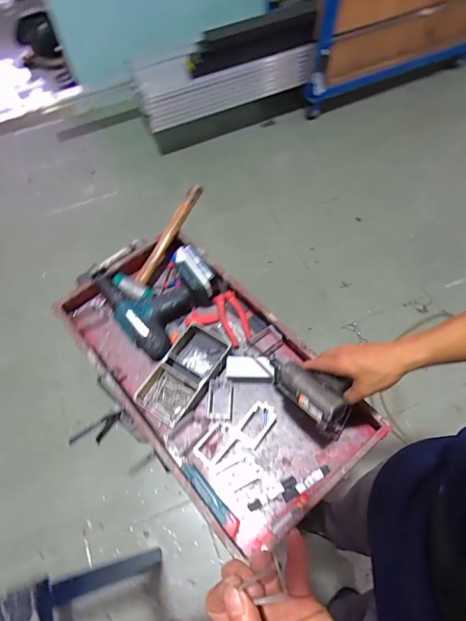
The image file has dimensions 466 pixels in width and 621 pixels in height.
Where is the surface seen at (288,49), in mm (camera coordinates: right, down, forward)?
(276, -1297, 1905)

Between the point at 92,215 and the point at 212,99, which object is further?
the point at 212,99

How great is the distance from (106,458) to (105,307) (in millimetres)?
714

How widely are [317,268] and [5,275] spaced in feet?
4.778

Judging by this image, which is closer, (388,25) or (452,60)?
(388,25)

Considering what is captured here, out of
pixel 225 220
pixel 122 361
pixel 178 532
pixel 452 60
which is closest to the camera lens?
pixel 122 361

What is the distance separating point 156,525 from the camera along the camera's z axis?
1.157 metres

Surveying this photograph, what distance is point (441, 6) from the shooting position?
1.959 m

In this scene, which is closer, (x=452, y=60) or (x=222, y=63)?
(x=222, y=63)

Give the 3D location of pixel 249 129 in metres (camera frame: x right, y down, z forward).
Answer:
(0.094, -1.068, 2.219)

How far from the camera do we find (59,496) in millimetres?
1231

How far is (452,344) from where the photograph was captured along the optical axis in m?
0.459

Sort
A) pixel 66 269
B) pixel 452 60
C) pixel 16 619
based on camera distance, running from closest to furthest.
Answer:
pixel 16 619, pixel 66 269, pixel 452 60

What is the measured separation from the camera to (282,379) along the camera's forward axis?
571mm

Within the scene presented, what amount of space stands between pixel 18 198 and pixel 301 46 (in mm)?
1652

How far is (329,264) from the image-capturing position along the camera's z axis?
5.698ft

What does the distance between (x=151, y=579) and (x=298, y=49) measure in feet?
7.881

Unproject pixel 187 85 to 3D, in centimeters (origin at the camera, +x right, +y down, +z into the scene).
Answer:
(-22.7, -110.1, 184.8)

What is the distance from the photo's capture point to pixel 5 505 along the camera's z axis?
121.2cm

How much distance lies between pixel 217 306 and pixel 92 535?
929mm

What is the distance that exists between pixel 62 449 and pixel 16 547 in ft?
1.111

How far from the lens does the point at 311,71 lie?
6.667 ft

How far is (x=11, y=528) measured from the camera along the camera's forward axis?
1169mm
